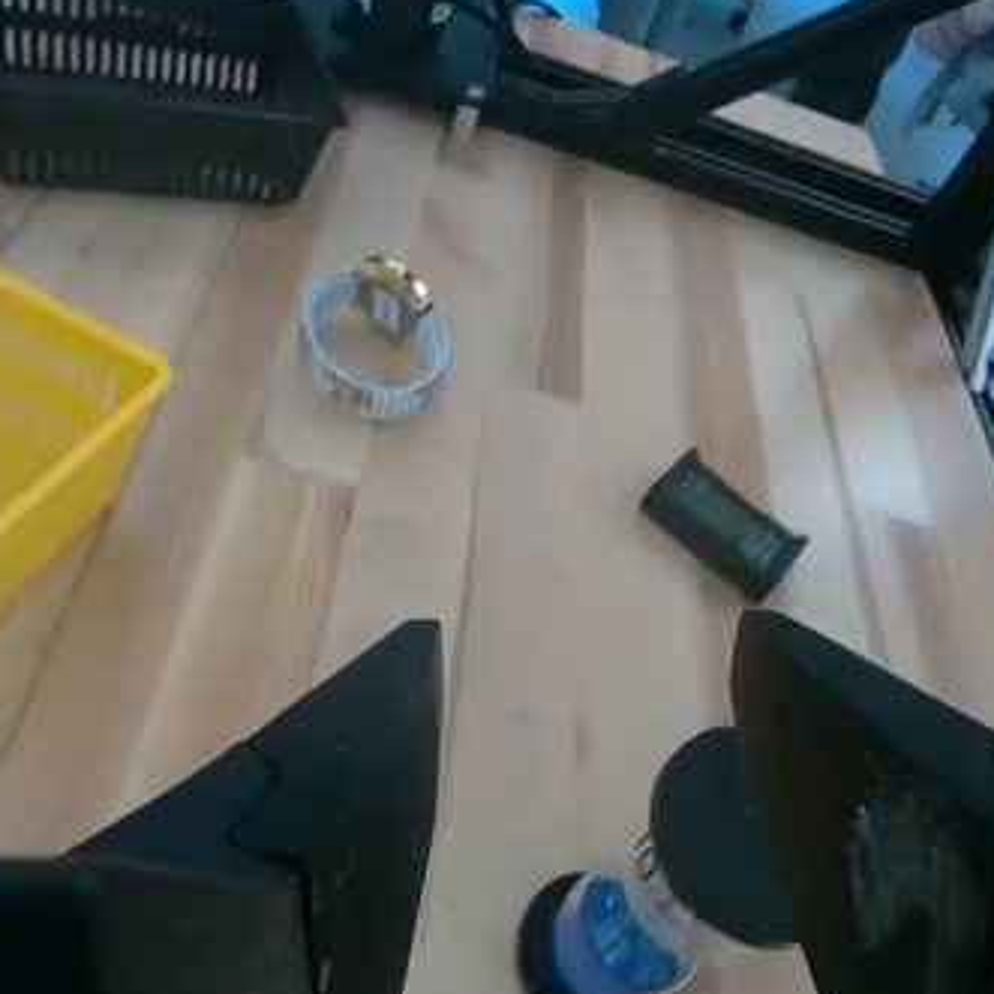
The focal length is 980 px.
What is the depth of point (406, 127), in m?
0.539
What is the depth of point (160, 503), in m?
0.330
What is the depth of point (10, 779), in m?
0.259
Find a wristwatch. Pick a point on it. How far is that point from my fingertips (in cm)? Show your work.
Where the fingertips would meet: pixel (601, 653), depth: about 11.0 cm
Wristwatch: pixel (373, 289), depth: about 39.9 cm
Ahead = object depth - fingertip depth = 39.9 - 11.0 = 28.9 cm
Right of the fingertips: about -6.6 cm
Down from the fingertips: about -9.8 cm
Straight-line distance = sqrt(ahead^2 + right^2 + down^2) = sqrt(28.9^2 + (-6.6)^2 + (-9.8)^2) = 31.2 cm
